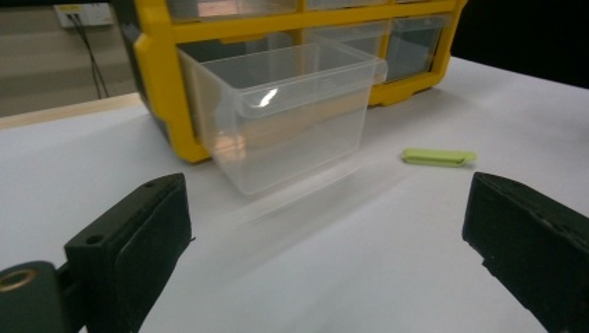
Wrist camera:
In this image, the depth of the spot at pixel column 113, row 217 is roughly 0.07 m.
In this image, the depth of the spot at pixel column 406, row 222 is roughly 0.23 m.
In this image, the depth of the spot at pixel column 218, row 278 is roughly 0.18 m.
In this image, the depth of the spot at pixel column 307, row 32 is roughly 0.28 m.
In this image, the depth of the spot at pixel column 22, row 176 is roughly 0.26 m.
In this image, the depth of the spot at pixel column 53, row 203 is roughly 0.24 m.
